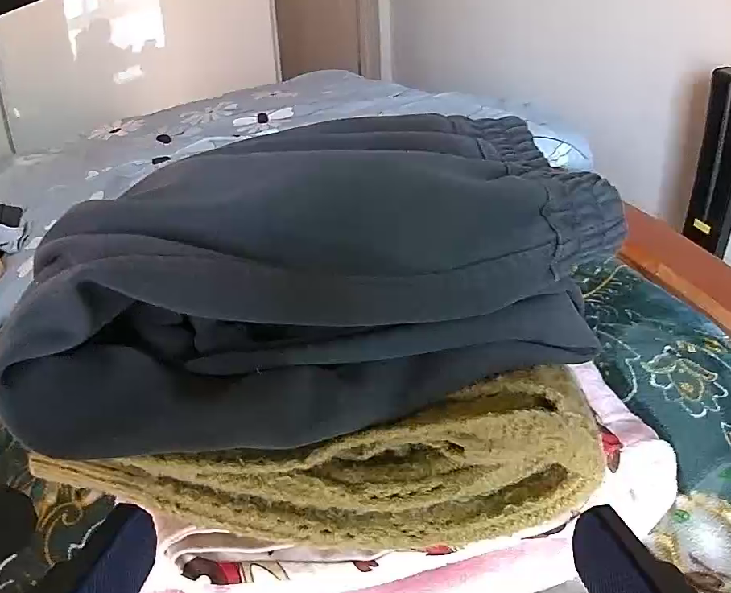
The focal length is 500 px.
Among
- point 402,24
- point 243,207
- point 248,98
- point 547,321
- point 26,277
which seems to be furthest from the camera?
point 402,24

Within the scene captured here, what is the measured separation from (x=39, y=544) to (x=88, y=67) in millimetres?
1708

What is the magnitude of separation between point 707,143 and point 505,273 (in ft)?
4.64

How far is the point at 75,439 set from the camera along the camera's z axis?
148 millimetres

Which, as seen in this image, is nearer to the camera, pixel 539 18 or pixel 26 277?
pixel 26 277

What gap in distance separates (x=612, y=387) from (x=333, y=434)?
0.871 feet

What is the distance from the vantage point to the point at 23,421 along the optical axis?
14.1 cm

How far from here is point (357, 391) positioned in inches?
7.09

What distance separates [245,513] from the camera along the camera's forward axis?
179 millimetres

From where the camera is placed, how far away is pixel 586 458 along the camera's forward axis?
18.2 cm

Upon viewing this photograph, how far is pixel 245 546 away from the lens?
19.4cm

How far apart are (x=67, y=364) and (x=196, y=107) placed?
1348 millimetres

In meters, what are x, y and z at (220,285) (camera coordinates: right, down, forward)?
(-0.048, -0.004, 0.159)

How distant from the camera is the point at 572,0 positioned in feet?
5.25

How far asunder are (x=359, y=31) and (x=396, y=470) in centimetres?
349.3

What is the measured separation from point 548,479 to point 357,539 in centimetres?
8.4

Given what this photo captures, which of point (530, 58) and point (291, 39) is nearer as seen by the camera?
point (530, 58)

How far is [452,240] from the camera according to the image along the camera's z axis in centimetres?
17.8

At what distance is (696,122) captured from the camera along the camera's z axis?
4.270 ft

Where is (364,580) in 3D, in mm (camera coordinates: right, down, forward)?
(-1, 128, 197)

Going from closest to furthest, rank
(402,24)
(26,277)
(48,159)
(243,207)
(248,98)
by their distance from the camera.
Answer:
(243,207), (26,277), (48,159), (248,98), (402,24)

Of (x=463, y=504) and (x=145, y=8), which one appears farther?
(x=145, y=8)

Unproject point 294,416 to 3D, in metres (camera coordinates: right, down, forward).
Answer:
(-0.026, 0.042, 0.171)
